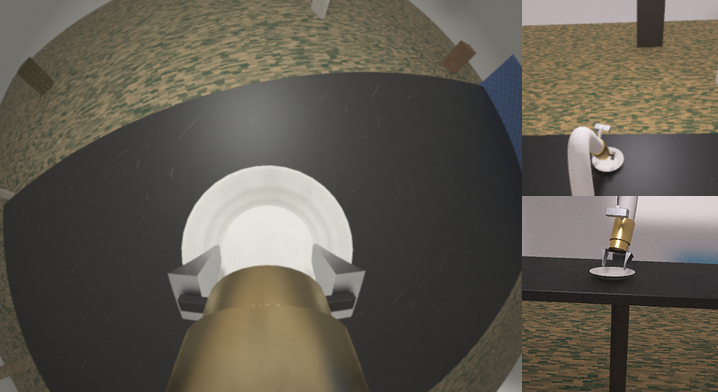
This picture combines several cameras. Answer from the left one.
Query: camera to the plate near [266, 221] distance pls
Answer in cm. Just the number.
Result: 17.7
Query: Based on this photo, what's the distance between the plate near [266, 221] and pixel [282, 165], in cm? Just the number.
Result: 5.5
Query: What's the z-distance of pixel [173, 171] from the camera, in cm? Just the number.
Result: 18.9
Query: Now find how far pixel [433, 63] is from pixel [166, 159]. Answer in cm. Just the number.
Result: 292.7
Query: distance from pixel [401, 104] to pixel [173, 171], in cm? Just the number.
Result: 30.6
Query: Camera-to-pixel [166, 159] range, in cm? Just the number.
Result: 19.1
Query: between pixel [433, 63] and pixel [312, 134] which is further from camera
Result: pixel [433, 63]
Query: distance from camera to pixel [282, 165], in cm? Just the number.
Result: 19.3
